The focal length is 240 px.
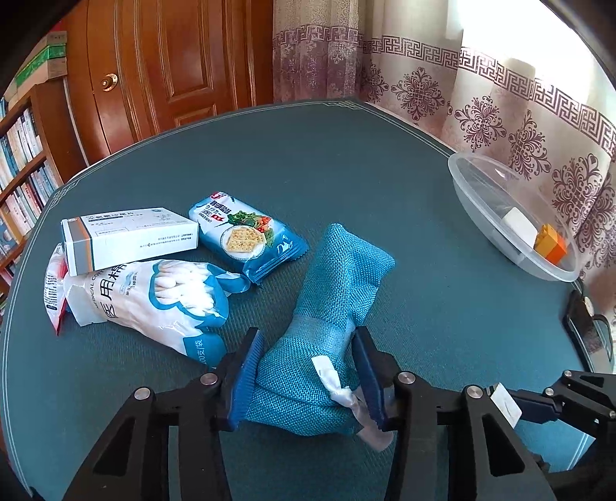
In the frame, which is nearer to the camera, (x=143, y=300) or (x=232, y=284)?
(x=143, y=300)

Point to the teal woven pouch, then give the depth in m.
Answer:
[330, 308], 0.106 m

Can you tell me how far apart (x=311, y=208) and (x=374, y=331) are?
0.398 feet

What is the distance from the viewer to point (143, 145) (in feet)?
1.05

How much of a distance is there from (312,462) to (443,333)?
4.49 inches

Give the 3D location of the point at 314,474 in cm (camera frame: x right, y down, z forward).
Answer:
(0.3, 10.4, 8.8)

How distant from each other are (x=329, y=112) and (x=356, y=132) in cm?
11.2

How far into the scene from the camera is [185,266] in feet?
0.38

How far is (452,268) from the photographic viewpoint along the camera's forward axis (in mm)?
170

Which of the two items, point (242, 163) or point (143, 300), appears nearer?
point (143, 300)

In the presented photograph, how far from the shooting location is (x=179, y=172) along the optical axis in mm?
249

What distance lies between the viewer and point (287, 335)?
10.7cm

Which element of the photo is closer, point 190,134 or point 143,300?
point 143,300

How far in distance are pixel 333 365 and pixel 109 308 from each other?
0.12 meters

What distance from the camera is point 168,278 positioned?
10.6cm

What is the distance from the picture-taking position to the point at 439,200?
0.749 ft

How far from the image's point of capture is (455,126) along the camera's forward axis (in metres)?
0.32

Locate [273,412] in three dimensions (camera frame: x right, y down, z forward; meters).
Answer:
(-0.015, 0.060, 0.087)
